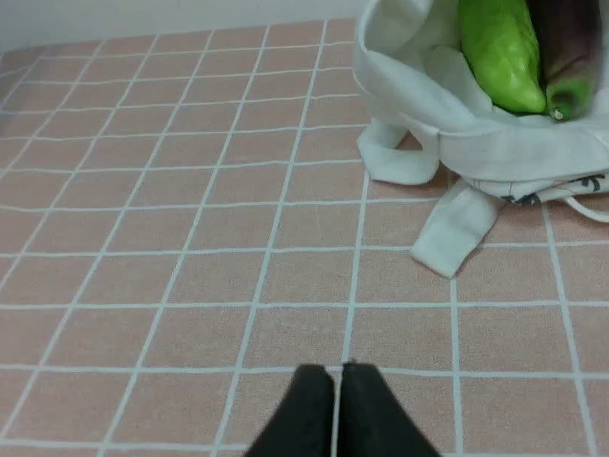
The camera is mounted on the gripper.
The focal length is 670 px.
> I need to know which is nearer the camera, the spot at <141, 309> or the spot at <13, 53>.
spot at <141, 309>
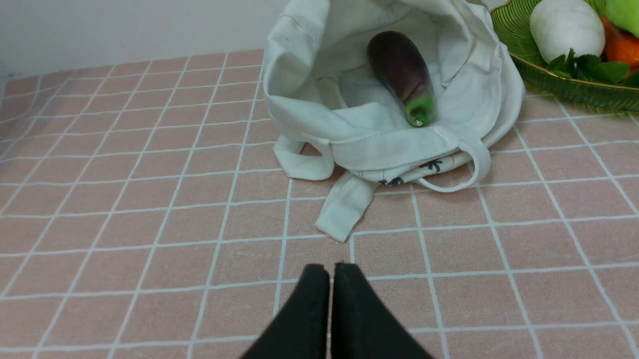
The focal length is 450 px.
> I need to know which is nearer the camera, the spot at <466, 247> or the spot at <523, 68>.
spot at <466, 247>
